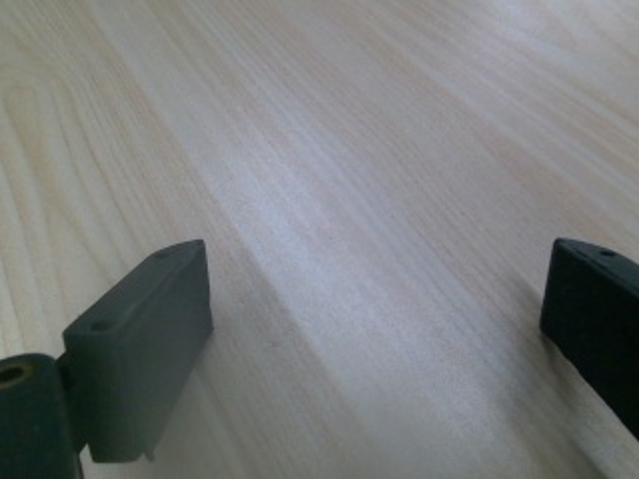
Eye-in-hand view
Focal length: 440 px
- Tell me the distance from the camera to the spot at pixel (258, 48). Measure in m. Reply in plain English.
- Approximately 0.152 m.
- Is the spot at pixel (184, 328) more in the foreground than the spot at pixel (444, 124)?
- yep
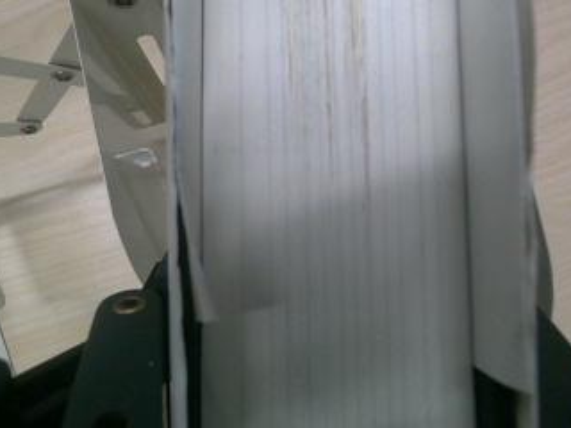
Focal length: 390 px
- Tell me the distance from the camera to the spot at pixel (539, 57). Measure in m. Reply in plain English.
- Approximately 0.291 m.
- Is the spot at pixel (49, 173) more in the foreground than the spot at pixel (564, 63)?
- yep
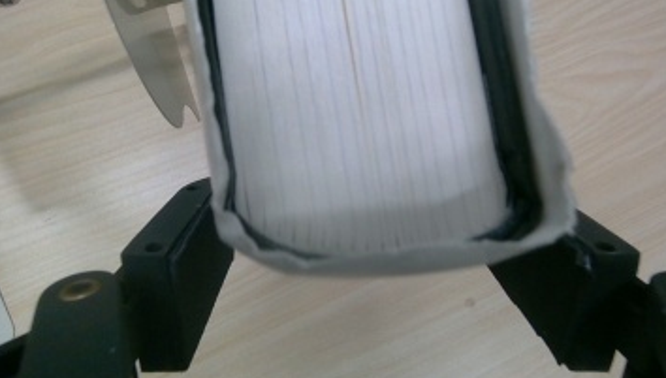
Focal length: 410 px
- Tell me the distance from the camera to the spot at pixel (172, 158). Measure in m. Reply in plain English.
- Approximately 0.246 m.
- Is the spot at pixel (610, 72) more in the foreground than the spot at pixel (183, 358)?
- nope
